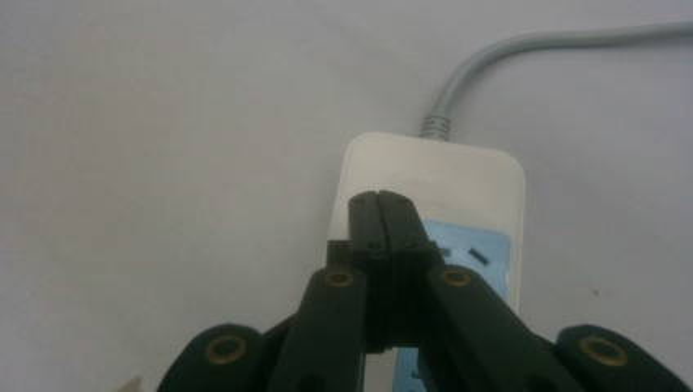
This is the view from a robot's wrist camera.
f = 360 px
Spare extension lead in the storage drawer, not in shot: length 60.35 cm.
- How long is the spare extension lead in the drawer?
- 60.35 cm
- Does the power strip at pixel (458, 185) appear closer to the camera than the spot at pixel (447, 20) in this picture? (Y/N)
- Y
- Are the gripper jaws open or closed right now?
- Closed
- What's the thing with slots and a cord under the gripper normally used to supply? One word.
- Electricity
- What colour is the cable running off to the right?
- Grey
